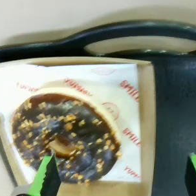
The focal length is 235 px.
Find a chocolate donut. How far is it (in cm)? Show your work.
Location: (66, 137)
Opposite edges: (13, 115), (116, 160)
Size in the image = √((116 − 13)² + (160 − 115)²) = 112 px
Actual size ≈ 9.0 cm
Distance = focal length × actual size / size in the image = 235 × 9.0 / 112 = 18.9 cm
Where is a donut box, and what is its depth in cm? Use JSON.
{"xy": [146, 131], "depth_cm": 17.5}
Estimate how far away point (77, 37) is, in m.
0.151
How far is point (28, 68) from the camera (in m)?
0.160
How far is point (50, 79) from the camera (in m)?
0.164
